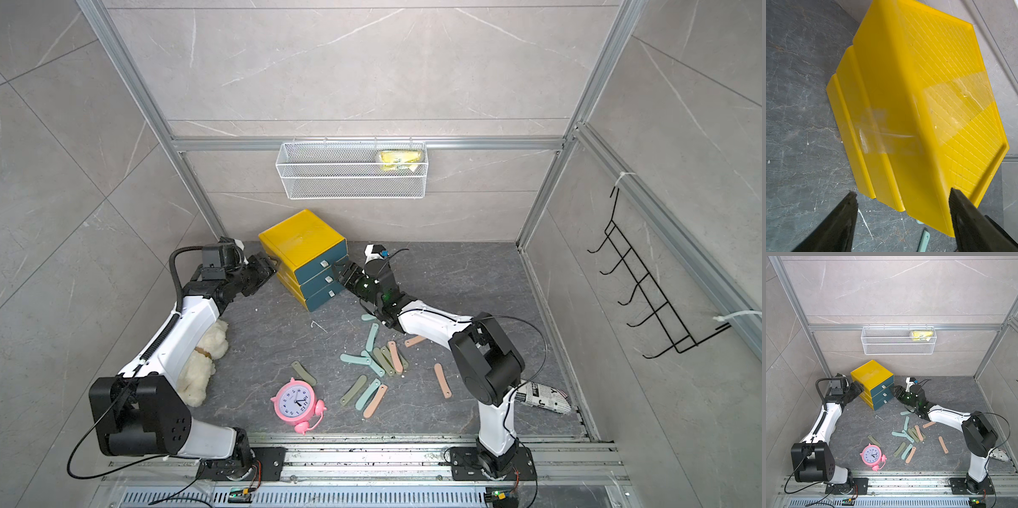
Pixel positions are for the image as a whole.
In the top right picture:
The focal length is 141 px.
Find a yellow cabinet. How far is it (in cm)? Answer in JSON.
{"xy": [899, 98], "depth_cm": 13.1}
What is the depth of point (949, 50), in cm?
16.9
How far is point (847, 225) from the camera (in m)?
0.080
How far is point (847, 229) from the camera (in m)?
0.081
